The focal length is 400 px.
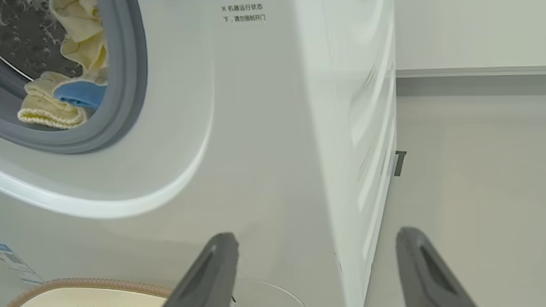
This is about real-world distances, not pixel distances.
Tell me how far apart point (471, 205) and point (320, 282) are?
34.8 centimetres

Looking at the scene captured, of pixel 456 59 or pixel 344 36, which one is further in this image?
pixel 456 59

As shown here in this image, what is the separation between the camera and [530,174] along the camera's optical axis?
0.643 m

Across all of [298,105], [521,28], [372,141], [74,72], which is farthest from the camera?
[521,28]

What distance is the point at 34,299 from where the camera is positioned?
0.517 metres

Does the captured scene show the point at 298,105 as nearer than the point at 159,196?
Yes

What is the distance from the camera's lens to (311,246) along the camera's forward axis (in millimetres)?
377

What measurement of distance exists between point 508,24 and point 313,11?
2.088 ft

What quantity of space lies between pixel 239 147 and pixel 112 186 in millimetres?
196

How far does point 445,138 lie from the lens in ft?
2.499

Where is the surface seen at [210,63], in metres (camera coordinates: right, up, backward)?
(-0.042, 0.061, -0.293)

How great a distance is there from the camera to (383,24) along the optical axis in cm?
52.7

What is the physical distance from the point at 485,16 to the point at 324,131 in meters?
0.601

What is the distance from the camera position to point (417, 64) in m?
0.819

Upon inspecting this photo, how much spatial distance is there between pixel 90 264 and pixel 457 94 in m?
0.770

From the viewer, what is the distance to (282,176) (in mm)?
333

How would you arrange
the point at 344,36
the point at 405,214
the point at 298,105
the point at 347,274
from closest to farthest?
the point at 298,105, the point at 344,36, the point at 347,274, the point at 405,214

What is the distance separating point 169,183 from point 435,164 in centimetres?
50.1

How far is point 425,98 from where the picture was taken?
0.881 metres

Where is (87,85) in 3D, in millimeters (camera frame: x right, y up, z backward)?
(-188, 68, -442)

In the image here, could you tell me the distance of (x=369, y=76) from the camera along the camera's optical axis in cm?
46.0

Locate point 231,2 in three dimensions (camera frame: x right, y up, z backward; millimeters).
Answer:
(-24, 90, -256)

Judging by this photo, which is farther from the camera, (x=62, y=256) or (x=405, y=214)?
(x=405, y=214)
